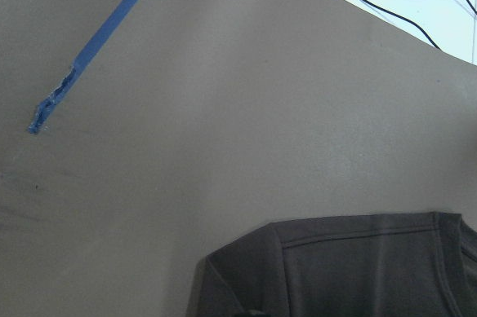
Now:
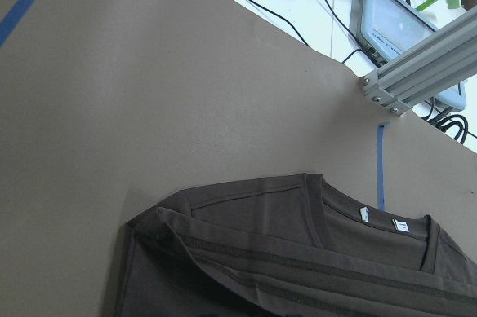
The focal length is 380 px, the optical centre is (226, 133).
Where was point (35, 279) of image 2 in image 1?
[100, 313]
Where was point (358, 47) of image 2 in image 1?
out of view
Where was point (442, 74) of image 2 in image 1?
out of view
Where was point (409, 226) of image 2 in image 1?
out of view
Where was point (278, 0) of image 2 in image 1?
[404, 1]
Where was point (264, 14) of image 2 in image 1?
[384, 16]
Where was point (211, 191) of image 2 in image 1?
[310, 227]
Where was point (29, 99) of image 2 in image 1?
[114, 114]
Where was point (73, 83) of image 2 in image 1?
[160, 97]
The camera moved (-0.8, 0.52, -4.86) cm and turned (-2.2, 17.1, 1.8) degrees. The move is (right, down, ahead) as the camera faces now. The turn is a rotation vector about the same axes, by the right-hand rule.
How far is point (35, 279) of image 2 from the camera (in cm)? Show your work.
Match in image 1: (100, 313)
Lens distortion: small
With the camera's turn undone = (100, 313) rotated by (2.2, -17.1, -1.8) degrees = (-33, 329)
Shift in x = -33 - 35 = -68 px
Pixels from centre = -33 - 226 = -259 px
Depth = (focal length * move right - pixels from centre * move ahead) / shift = (380 * (-0.8) - (-259) * (-4.86)) / (-68) = (-304 - 1258.74) / (-68) = -1562.74 / (-68) = 23.0 cm
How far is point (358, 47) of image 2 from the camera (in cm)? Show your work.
Match in image 1: out of view, so can't triangulate
Depth: about 73.5 cm
